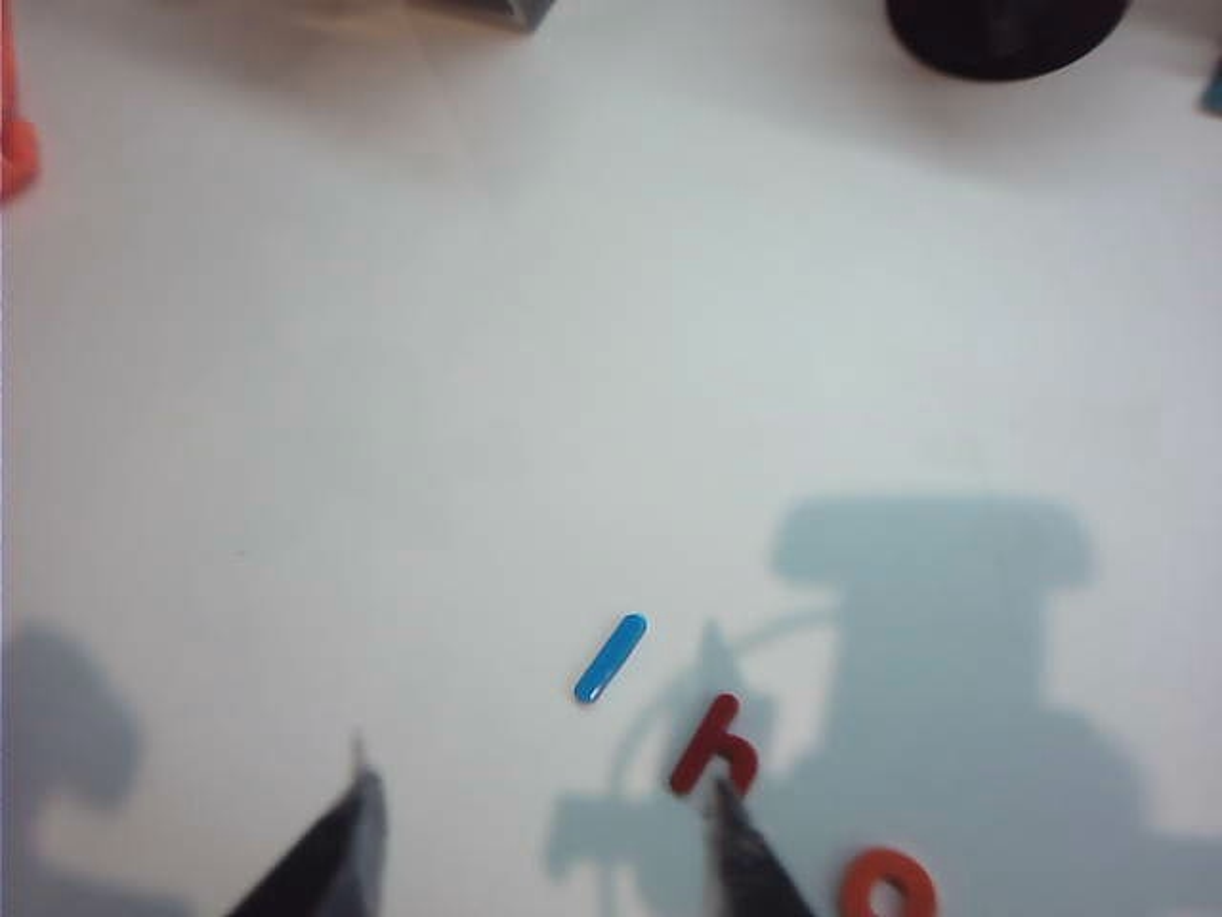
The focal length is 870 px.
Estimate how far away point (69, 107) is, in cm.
45.5
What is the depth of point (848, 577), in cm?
26.6
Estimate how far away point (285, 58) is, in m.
0.42
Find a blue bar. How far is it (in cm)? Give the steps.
Pixel: (617, 648)
Edge pixels: (580, 701), (641, 615)
Apparent size = √((641 - 580)² + (701 - 615)²) = 105 px
Actual size ≈ 3.3 cm
Depth = focal length · actual size / apparent size = 870 · 3.3 / 105 = 27.3 cm
